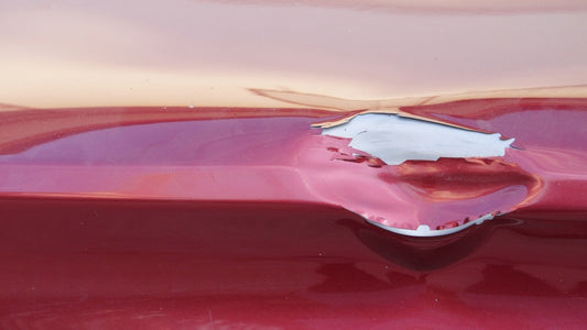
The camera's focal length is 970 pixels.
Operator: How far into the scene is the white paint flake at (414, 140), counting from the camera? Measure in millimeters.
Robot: 520 mm
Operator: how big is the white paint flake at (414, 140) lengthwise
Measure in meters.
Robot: 0.100 m
